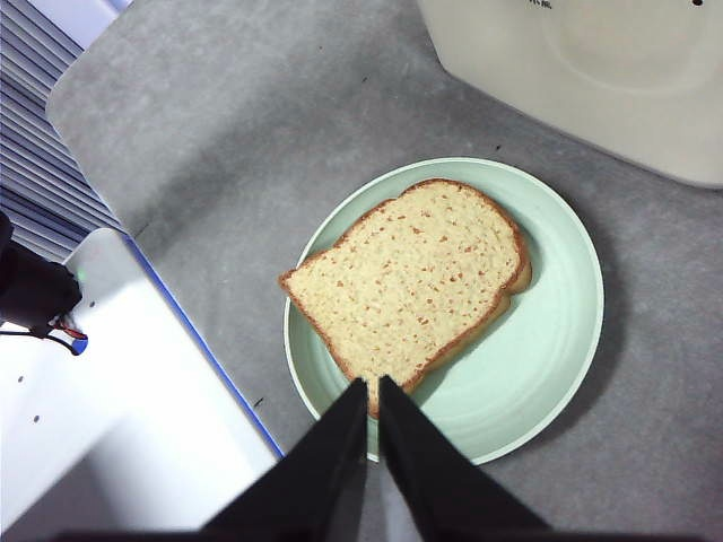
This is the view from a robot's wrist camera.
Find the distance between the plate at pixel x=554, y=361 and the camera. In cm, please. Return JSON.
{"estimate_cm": 29.2}
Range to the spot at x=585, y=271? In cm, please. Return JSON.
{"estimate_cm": 30.1}
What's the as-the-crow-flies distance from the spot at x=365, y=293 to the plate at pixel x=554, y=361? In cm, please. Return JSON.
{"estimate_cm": 12.0}
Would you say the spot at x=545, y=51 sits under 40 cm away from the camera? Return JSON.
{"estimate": true}
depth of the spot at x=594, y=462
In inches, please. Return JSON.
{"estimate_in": 10.5}
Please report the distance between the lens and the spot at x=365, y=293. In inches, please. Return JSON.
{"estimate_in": 12.9}
